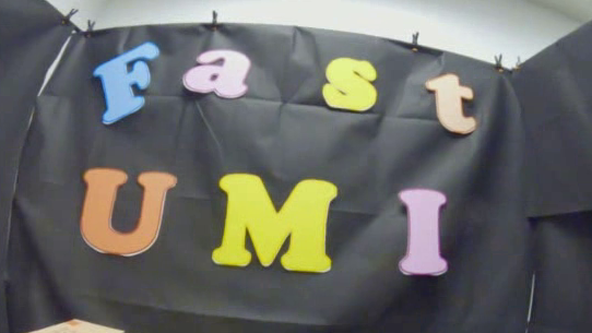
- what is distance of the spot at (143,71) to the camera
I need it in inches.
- 49.1 in
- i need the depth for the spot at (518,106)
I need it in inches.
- 49.2 in
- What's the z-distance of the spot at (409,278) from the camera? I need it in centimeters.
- 100.2 cm
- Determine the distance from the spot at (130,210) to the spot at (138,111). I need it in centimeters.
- 41.7 cm
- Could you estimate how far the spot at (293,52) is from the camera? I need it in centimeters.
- 131.3 cm
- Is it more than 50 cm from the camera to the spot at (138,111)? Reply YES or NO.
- YES
